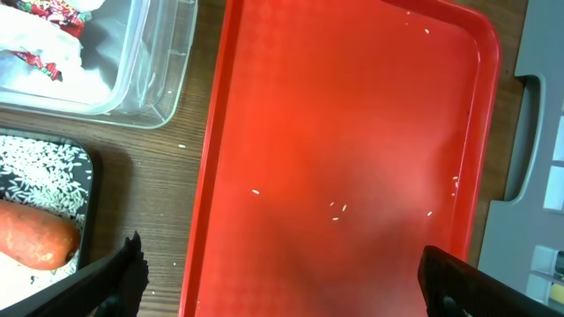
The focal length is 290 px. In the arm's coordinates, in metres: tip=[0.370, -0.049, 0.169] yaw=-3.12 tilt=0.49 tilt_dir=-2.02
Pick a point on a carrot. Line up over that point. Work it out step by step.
Carrot: pixel (40, 239)
Spot straight below the gripper: (237, 190)
Gap right in the image ≈ -0.148 m
Gap up in the image ≈ -0.030 m
Image right, in the arm's axes = (cos(yaw), sin(yaw)) = (cos(-3.12), sin(-3.12)) = (-1.000, -0.022)
Image up, in the arm's axes = (-sin(yaw), cos(yaw)) = (0.022, -1.000)
Move = gap right · image right + gap up · image up = -0.148 · (-1.000, -0.022) + (-0.030) · (0.022, -1.000) = (0.147, 0.033) m
Target = tip + move = (0.370, -0.049) + (0.147, 0.033) = (0.517, -0.016) m
Length of the move = √(0.147² + 0.033²) = 0.151 m
Lined up before the move (within 0.02 m)? 0.151 ≥ 0.02, so no
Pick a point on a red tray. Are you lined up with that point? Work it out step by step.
Red tray: pixel (353, 96)
Spot straight below the gripper: (237, 190)
Gap right in the image ≈ 0.116 m
Gap up in the image ≈ 0.094 m
Image right, in the arm's axes = (cos(yaw), sin(yaw)) = (cos(-3.12), sin(-3.12)) = (-1.000, -0.022)
Image up, in the arm's axes = (-sin(yaw), cos(yaw)) = (0.022, -1.000)
Move = gap right · image right + gap up · image up = 0.116 · (-1.000, -0.022) + 0.094 · (0.022, -1.000) = (-0.114, -0.097) m
Target = tip + move = (0.370, -0.049) + (-0.114, -0.097) = (0.256, -0.146) m
Length of the move = √((-0.114)² + (-0.097)²) = 0.150 m
Lined up (within 0.02 m)? 0.150 ≥ 0.02, so no
